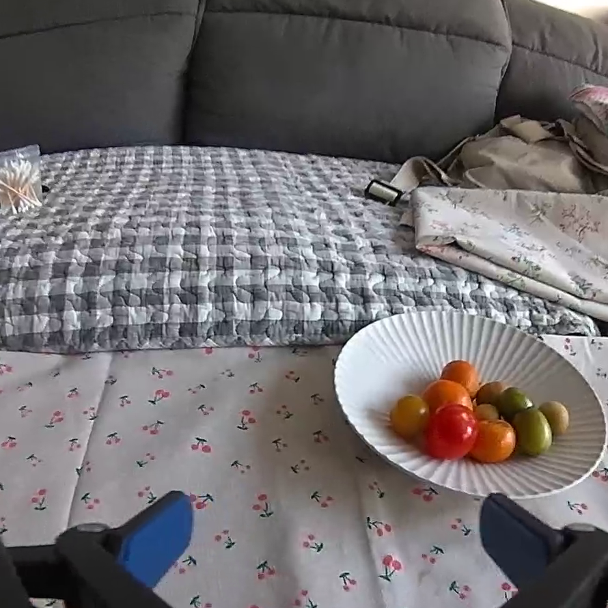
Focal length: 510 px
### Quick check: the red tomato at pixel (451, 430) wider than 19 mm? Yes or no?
Yes.

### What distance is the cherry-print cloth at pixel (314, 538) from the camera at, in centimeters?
About 30.4 cm from the camera.

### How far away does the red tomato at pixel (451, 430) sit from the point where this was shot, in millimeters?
The camera is 331 mm from the red tomato at pixel (451, 430).

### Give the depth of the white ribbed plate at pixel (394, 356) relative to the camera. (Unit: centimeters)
Looks like 42.4 cm.

